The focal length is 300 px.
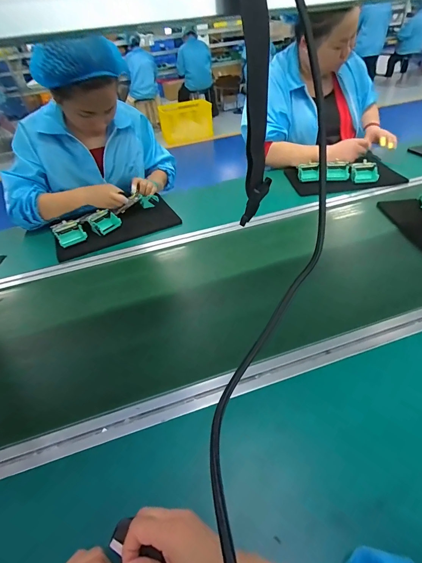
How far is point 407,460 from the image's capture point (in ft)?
1.289

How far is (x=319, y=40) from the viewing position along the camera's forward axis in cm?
104.2

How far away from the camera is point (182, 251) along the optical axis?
0.782 metres

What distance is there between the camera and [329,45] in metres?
1.059

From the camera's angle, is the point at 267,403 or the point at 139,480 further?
the point at 267,403

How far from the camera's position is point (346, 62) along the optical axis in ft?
3.663

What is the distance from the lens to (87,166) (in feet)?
3.189

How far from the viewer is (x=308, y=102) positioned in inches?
42.79

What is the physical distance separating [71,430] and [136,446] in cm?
11.0

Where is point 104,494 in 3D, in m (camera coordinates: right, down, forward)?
(-0.137, 0.274, 0.381)

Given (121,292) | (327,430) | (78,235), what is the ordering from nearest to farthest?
(327,430), (121,292), (78,235)

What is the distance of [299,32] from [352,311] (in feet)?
3.060

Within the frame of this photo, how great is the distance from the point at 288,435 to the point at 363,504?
0.391 ft

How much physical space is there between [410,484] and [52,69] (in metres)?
1.032

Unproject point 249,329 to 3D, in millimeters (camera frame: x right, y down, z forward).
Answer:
(112, 141, 864)

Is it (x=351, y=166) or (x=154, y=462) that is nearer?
(x=154, y=462)

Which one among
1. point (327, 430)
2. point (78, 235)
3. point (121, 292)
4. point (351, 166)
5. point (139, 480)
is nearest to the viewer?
point (139, 480)

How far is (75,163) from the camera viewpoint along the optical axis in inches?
37.75

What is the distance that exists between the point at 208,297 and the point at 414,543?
1.893ft

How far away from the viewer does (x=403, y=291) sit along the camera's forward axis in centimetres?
78.5

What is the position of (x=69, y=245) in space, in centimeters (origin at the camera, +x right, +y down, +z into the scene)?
(-37.9, -9.7, 79.2)

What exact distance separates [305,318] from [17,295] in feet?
2.468
